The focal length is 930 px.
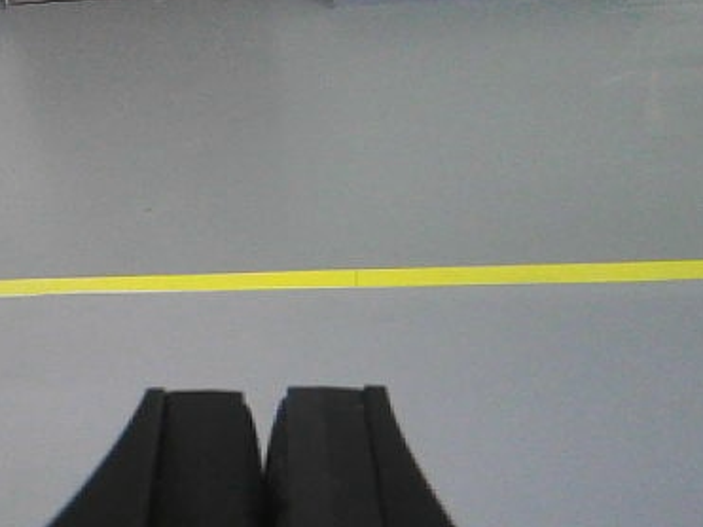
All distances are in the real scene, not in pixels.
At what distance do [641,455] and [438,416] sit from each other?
269 mm

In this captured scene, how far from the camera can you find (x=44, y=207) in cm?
197.4

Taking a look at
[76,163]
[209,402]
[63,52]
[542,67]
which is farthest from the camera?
[63,52]

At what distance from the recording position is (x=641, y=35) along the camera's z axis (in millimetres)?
2459

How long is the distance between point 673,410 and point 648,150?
2.498 feet

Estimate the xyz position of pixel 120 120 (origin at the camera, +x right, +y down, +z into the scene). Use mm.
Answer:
(-581, -359, 2306)

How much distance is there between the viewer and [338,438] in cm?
12.8

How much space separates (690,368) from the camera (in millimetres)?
1431

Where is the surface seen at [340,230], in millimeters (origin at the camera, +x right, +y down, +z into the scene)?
(-23, -64, 1806)

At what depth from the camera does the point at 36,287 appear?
1.724 m

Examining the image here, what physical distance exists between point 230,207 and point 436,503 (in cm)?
181.9

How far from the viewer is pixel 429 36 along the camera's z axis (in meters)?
2.572

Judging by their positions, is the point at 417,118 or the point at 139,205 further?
the point at 417,118

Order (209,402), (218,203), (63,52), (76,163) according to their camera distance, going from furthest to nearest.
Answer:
(63,52) → (76,163) → (218,203) → (209,402)

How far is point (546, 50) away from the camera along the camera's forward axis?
95.64 inches

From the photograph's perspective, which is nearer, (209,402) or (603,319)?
(209,402)

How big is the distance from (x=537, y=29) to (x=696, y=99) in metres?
0.548

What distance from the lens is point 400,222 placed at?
71.49 inches

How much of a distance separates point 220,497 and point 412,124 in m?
2.075

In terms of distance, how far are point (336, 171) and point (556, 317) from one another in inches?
25.37

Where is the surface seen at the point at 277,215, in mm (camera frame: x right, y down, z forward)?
(-148, -97, 1870)

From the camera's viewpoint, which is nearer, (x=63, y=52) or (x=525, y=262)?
(x=525, y=262)

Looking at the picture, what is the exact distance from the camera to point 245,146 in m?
2.130
